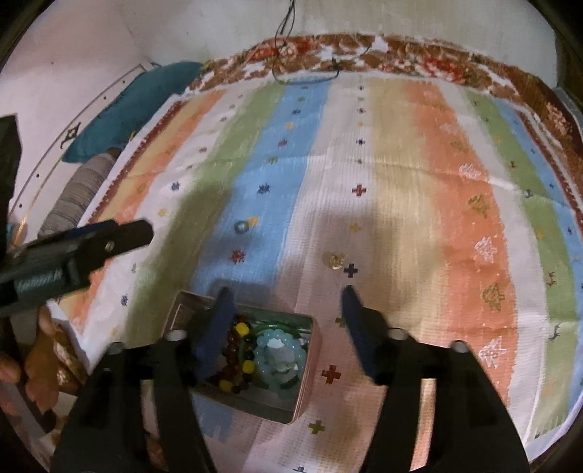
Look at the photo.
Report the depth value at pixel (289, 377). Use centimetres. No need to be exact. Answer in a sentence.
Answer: From where the picture was taken, pixel (289, 377) is about 19 cm away.
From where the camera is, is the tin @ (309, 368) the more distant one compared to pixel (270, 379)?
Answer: No
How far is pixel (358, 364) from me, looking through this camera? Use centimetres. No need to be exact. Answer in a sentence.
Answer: Pixel (358, 364) sits 19 cm from the camera.
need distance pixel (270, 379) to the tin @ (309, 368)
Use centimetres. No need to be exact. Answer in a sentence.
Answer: The real-world distance between pixel (270, 379) and the tin @ (309, 368) is approximately 6 cm.
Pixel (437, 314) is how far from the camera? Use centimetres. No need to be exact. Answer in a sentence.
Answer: Looking through the camera, pixel (437, 314) is about 19 cm away.
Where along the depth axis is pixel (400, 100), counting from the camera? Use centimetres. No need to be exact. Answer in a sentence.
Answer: Pixel (400, 100) is at a depth of 40 cm.
